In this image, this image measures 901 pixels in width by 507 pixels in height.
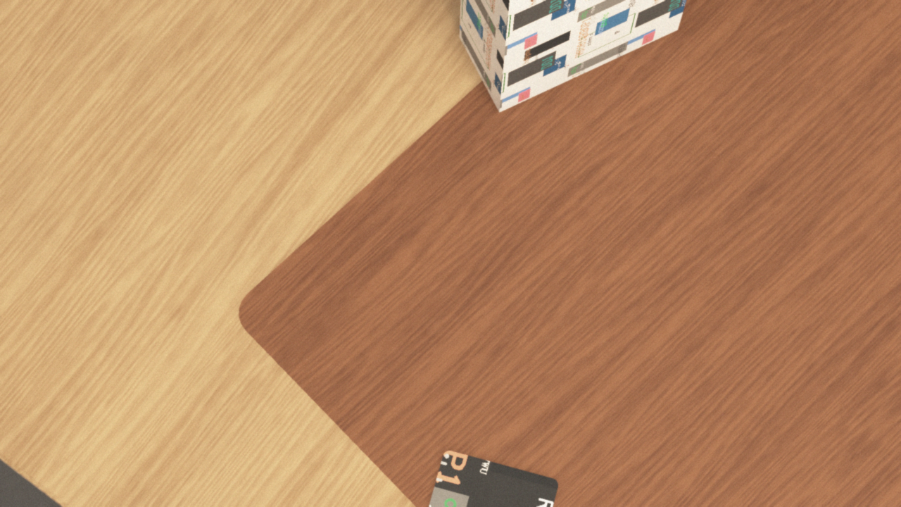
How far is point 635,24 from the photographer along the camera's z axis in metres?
0.939

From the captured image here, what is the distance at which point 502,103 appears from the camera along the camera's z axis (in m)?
0.953

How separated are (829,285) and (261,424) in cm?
27.1

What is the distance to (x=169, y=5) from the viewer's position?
0.978 meters

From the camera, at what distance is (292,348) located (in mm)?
930

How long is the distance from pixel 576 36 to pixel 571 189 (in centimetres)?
7.8

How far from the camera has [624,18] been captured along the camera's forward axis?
3.029 feet

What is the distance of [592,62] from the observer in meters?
0.959

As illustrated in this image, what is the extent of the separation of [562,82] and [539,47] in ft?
0.208

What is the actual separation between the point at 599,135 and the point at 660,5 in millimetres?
71

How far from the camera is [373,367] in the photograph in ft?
3.043

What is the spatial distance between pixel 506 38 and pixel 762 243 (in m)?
0.167

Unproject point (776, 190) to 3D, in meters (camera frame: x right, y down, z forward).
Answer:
(0.154, -0.030, 0.953)

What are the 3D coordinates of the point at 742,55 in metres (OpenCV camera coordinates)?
(0.141, -0.096, 0.972)

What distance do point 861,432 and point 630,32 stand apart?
213mm

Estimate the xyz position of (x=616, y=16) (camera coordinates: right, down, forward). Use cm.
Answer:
(7.5, -10.7, 91.5)

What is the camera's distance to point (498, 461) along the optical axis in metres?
0.916

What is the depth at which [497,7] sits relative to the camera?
863 mm
